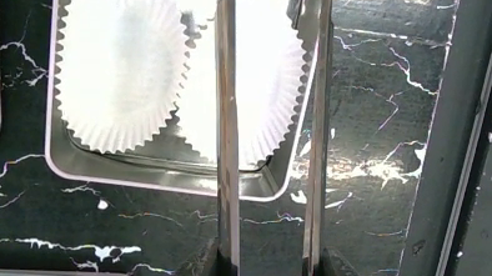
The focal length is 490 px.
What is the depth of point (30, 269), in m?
0.29
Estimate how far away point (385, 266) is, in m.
0.34
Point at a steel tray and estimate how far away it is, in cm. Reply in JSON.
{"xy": [164, 164], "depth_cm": 27.2}
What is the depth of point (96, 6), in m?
0.22
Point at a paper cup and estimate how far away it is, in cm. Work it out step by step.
Pixel: (123, 51)
Opposite edges: (57, 55), (185, 68)
Size in pixels = sqrt((185 - 57)^2 + (68 - 55)^2) = 129 px
Real size ≈ 5.7 cm
Depth = focal length * real size / size in pixels = 490 * 5.7 / 129 = 21.7 cm
